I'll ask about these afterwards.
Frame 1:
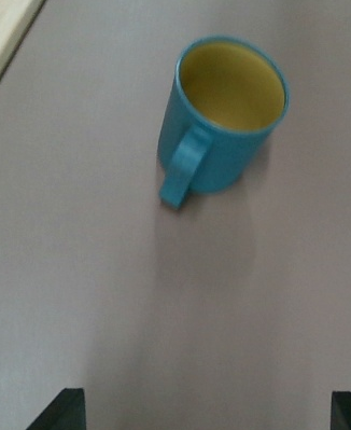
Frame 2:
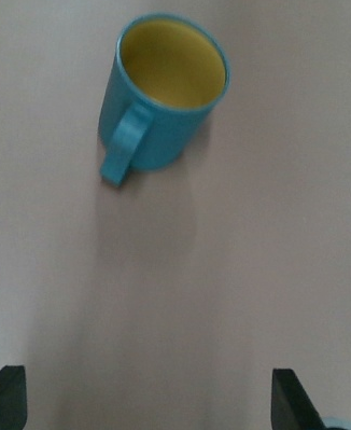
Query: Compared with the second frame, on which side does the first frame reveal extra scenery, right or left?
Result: left
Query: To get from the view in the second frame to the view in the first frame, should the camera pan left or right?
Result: left
